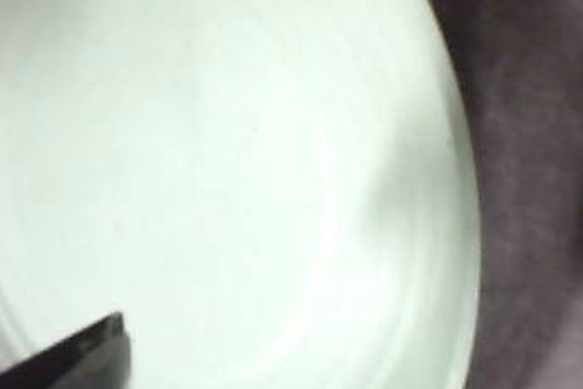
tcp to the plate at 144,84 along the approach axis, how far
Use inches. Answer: 2.7 in
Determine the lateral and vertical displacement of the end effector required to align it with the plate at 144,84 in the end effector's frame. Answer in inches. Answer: 2.1 in left; 1.1 in up
